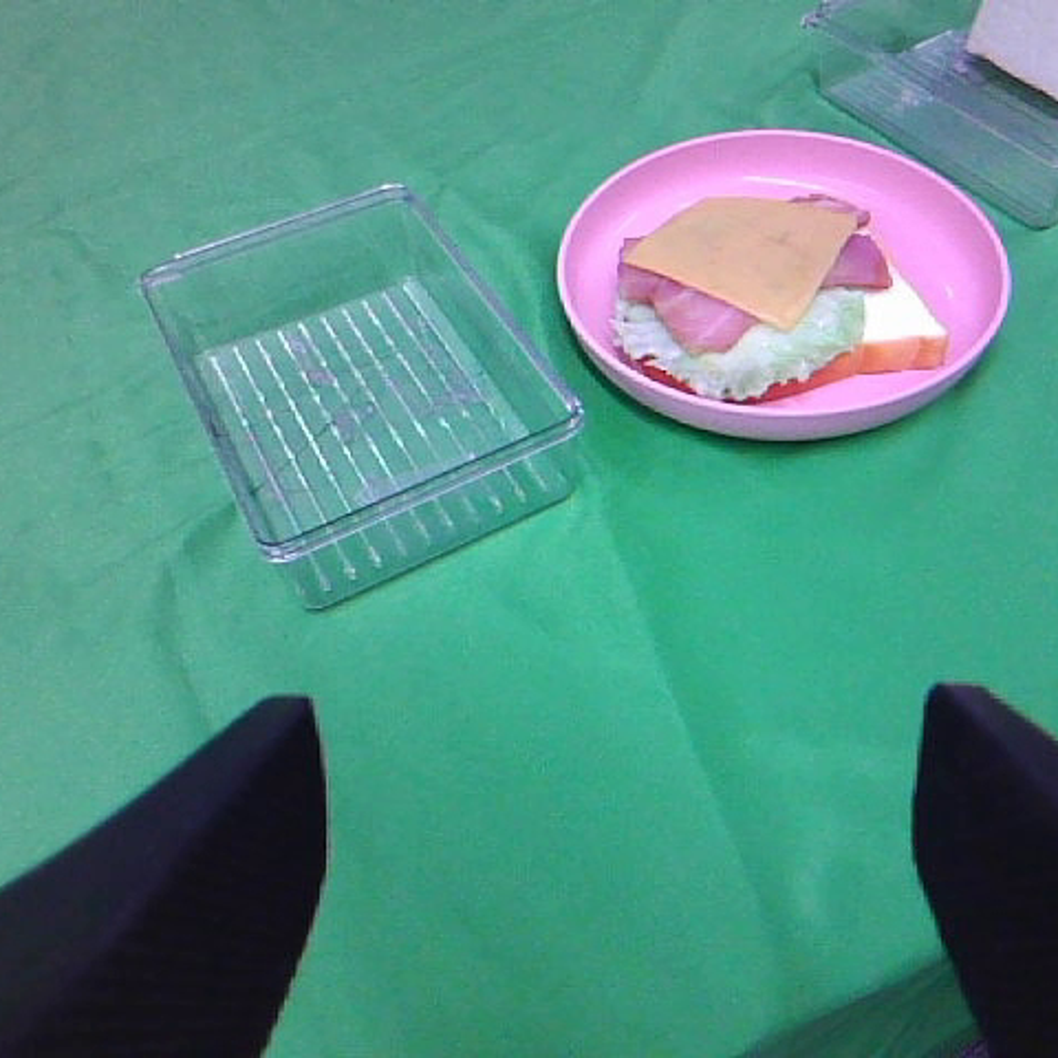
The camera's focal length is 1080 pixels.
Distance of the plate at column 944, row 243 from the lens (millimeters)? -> roughly 538 mm
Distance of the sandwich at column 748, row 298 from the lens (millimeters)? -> roughly 476 mm
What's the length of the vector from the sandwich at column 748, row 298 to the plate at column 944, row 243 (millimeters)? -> roughly 126 mm
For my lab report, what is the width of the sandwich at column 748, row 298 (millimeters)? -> roughly 140 mm
